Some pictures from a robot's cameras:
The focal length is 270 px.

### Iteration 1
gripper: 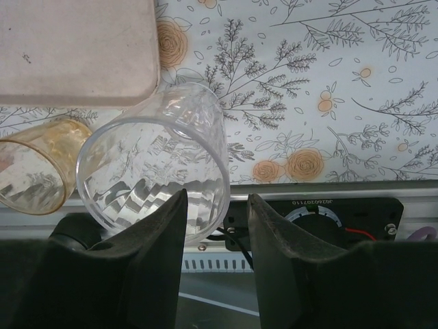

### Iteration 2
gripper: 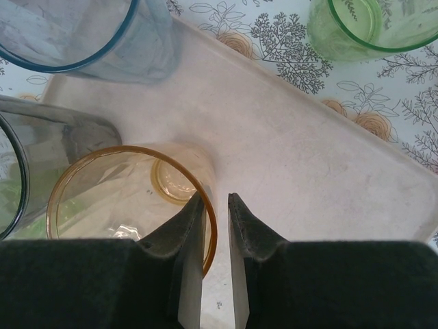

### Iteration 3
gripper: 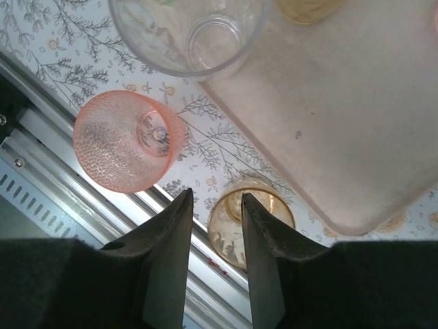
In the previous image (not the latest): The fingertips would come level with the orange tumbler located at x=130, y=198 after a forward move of 2.1 centimeters.
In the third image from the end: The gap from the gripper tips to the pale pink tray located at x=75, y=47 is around 19.9 centimeters.
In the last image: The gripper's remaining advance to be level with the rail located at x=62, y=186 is 10.1 centimeters.
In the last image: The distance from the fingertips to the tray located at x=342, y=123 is 18.5 centimeters.
